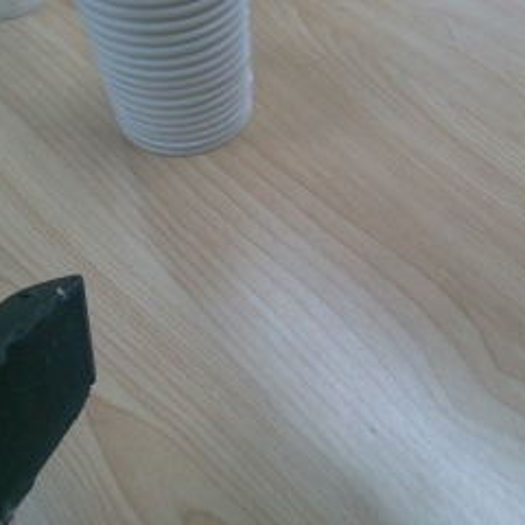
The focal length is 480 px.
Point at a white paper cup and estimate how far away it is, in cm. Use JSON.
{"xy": [171, 44], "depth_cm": 18.7}
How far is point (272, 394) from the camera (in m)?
0.180
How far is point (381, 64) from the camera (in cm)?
27.7
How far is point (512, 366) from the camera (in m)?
0.187
